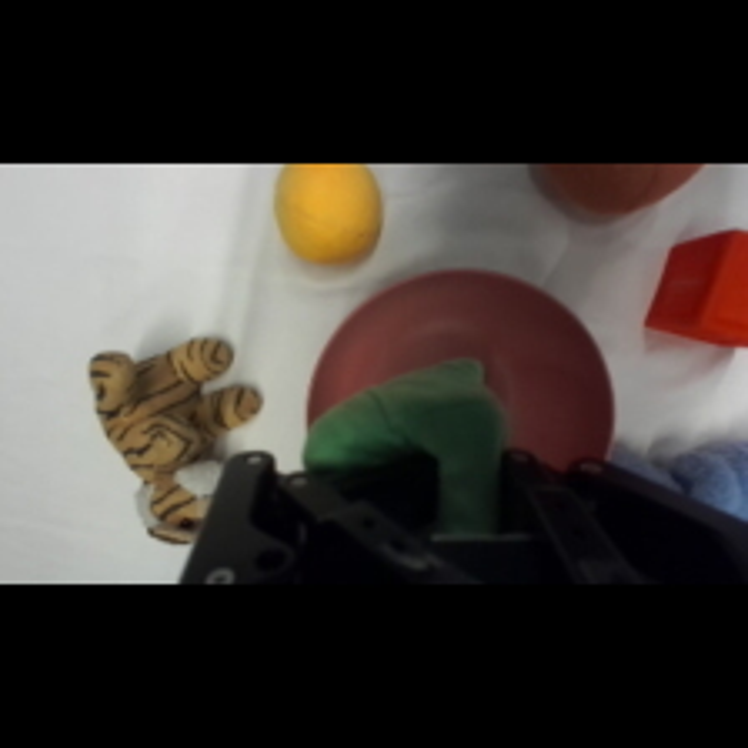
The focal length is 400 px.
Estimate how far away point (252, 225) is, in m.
0.290
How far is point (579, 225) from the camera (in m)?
0.277
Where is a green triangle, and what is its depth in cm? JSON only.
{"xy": [415, 432], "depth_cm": 12.6}
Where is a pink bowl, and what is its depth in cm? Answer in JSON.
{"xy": [502, 342], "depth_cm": 27.5}
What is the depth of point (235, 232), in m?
0.291
